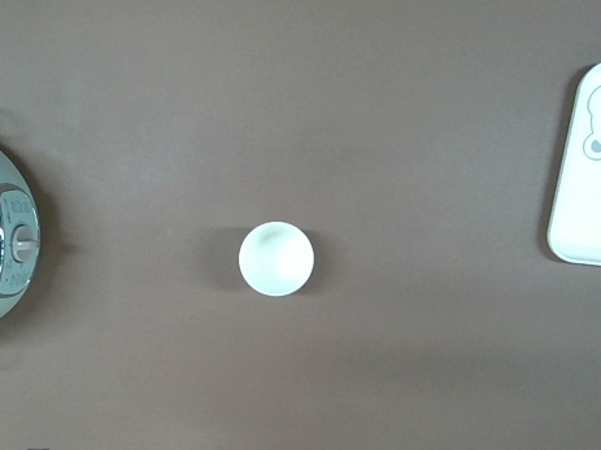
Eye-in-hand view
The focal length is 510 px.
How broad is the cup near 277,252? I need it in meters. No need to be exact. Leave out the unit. 0.08
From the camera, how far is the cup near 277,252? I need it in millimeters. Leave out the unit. 535
